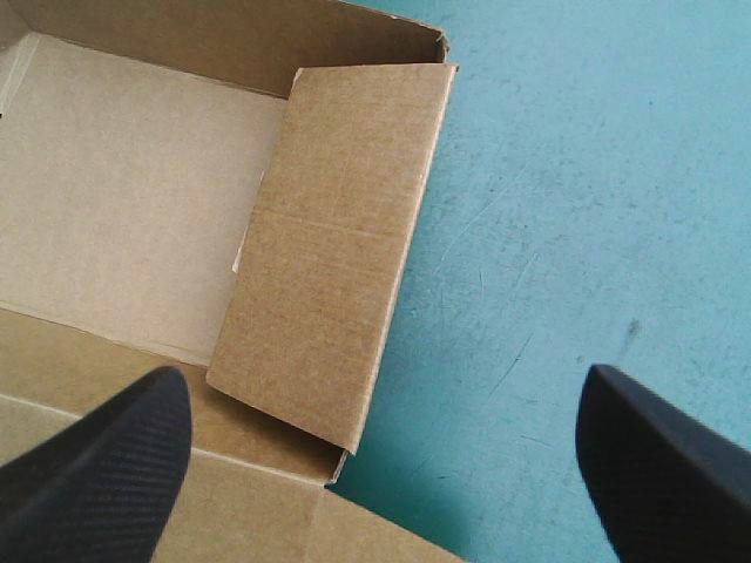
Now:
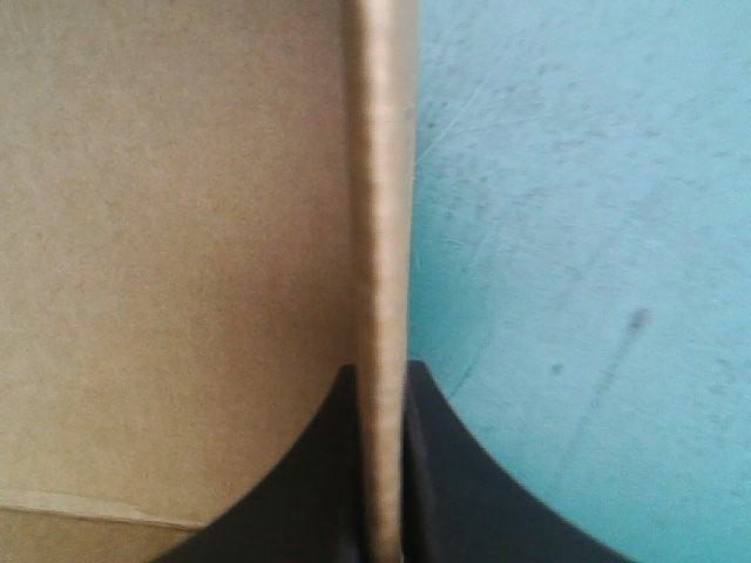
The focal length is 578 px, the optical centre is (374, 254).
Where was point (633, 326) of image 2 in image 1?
[630, 332]
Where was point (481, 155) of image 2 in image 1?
[524, 211]
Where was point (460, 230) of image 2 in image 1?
[510, 259]
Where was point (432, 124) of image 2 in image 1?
[492, 190]
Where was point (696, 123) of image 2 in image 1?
[660, 201]
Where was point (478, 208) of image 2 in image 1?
[522, 245]
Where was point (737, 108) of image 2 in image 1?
[685, 193]
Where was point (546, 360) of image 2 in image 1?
[571, 353]
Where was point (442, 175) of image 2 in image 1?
[499, 222]
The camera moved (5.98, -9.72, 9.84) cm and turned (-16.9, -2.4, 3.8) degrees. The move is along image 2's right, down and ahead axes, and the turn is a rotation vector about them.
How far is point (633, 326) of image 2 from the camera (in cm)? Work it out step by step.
Same point in image 1: (630, 332)
Lens distortion: small
With the camera's turn undone = (630, 332) rotated by (16.9, 2.4, -3.8) degrees = (661, 142)
Shift in y = 142 - 326 = -184 px
Pixels from centre = 142 - 254 = -112 px
Depth = (focal length * move down - pixels from centre * move ahead) / shift = (578 * (-9.72) - (-112) * 9.84) / (-184) = (-5618.16 - (-1102.08)) / (-184) = -4516.08 / (-184) = 24.5 cm
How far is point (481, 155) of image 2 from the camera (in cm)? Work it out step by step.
Same point in image 1: (524, 211)
Lens distortion: small
With the camera's turn undone = (524, 211) rotated by (16.9, 2.4, -3.8) degrees = (553, 17)
Shift in y = 17 - 155 = -138 px
Pixels from centre = 17 - 254 = -237 px
Depth = (focal length * move down - pixels from centre * move ahead) / shift = (578 * (-9.72) - (-237) * 9.84) / (-138) = (-5618.16 - (-2332.08)) / (-138) = -3286.08 / (-138) = 23.8 cm
